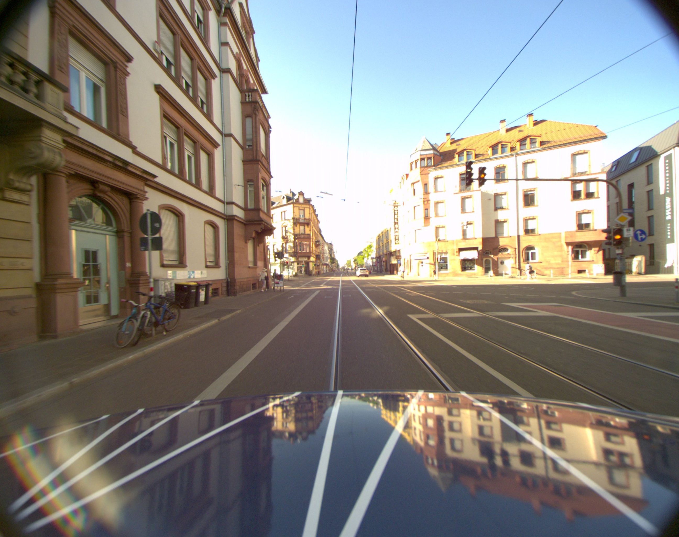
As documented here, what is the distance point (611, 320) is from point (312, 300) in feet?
36.5

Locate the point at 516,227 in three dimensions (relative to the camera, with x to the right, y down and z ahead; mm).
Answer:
(22418, -5527, 30384)

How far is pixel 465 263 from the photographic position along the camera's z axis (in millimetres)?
33080

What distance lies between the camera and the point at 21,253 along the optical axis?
5.01 metres

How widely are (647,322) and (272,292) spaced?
17246 mm

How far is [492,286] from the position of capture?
18.9 meters

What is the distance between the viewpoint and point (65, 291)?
559cm

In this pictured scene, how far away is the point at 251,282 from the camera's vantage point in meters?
16.6

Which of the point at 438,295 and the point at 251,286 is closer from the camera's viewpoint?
the point at 438,295

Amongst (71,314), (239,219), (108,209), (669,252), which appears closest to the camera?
(71,314)

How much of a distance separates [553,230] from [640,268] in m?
8.91

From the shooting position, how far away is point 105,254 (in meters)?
7.22

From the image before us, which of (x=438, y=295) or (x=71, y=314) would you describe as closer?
(x=71, y=314)

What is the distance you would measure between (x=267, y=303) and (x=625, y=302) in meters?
16.1

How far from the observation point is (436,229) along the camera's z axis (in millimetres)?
34219

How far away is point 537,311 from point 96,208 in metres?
15.1

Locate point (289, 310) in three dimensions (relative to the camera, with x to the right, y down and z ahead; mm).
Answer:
(-2172, 1636, 10064)

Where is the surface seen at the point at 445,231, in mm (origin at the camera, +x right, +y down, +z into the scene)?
(14896, -5666, 33932)

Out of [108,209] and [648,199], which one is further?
[648,199]

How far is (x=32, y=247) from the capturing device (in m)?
5.33

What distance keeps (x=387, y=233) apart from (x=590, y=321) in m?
51.5

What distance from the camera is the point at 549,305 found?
986 centimetres

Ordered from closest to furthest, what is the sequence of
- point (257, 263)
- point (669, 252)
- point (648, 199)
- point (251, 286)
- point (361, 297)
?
1. point (361, 297)
2. point (251, 286)
3. point (257, 263)
4. point (669, 252)
5. point (648, 199)
